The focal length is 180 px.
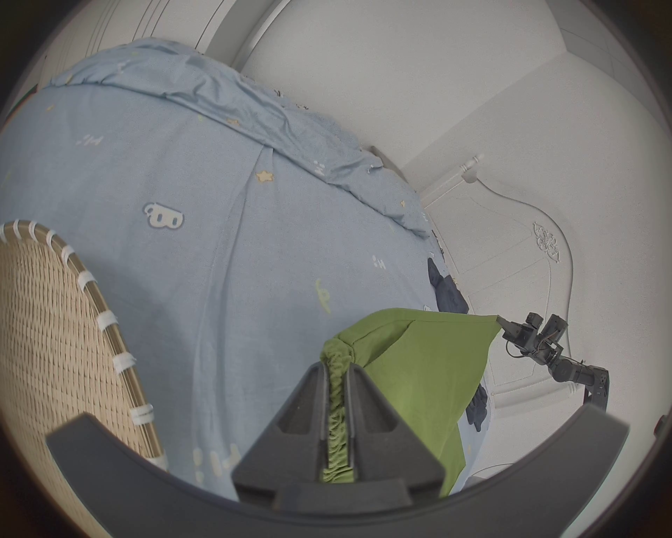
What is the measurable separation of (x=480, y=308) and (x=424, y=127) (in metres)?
1.45

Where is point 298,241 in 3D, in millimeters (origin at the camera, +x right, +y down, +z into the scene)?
(-58, -43, 281)

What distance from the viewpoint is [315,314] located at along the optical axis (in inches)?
9.48

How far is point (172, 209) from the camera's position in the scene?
165mm

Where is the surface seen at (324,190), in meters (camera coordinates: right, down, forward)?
(-0.025, -0.188, 0.416)

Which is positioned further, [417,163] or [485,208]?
[417,163]

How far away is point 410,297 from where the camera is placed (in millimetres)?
450

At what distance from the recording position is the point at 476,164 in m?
0.92

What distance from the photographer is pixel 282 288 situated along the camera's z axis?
0.23 metres

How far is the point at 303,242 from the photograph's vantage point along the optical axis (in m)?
0.29

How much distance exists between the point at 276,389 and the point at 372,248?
0.36 m

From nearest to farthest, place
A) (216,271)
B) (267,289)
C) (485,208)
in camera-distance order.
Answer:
(216,271) < (267,289) < (485,208)

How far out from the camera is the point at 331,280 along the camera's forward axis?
0.955ft

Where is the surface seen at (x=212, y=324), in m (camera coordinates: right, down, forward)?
(-0.119, 0.054, 0.152)

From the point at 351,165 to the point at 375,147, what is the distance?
3.577 feet

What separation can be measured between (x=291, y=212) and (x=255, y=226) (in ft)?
0.27

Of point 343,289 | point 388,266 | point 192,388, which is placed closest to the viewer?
point 192,388

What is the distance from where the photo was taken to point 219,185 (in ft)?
0.74

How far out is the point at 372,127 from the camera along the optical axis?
3.919ft

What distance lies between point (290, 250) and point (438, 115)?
174.3 cm

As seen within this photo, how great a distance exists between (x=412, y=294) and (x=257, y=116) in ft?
1.93

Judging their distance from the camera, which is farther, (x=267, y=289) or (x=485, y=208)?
(x=485, y=208)

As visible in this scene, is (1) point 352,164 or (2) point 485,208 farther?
(2) point 485,208
